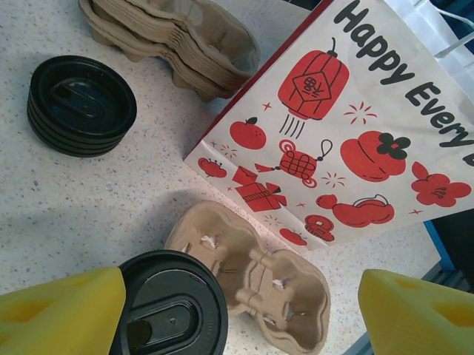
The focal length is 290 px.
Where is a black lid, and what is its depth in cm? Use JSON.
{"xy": [81, 103], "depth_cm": 27.5}
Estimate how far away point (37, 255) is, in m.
0.24
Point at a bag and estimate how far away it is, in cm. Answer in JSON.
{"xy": [344, 144], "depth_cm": 25.3}
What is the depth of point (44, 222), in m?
0.26
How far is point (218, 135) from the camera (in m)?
0.31
